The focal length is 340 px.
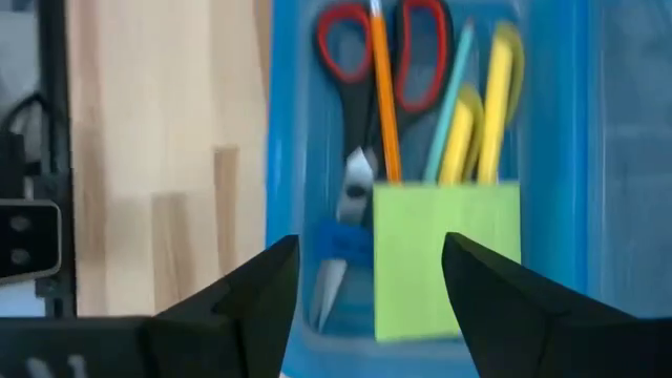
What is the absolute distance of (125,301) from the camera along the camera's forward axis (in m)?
0.209

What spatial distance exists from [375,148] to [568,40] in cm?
10.6

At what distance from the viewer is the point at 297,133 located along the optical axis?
0.196 m

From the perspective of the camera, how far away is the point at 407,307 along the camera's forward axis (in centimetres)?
16.7

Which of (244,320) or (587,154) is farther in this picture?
(587,154)

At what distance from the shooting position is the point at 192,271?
205mm

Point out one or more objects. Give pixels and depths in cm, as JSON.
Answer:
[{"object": "orange pencil", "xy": [385, 95], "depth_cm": 18.3}, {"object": "red-handled scissors", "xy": [357, 63], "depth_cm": 19.3}, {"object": "small blue eraser", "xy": [338, 240], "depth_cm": 18.5}]

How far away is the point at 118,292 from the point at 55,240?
46 mm

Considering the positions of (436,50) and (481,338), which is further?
(436,50)

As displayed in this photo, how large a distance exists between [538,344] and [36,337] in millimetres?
75

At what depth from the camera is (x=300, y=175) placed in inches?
7.74

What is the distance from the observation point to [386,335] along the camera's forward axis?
0.166 meters

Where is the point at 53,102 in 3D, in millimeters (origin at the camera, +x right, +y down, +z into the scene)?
(-185, -59, 221)

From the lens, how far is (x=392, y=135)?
18.4 centimetres

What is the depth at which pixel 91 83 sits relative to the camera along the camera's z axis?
21.9cm

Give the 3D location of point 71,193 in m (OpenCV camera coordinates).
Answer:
(-0.170, 0.001, 0.217)

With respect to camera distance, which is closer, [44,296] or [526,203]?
[526,203]

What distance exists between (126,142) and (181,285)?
0.314ft
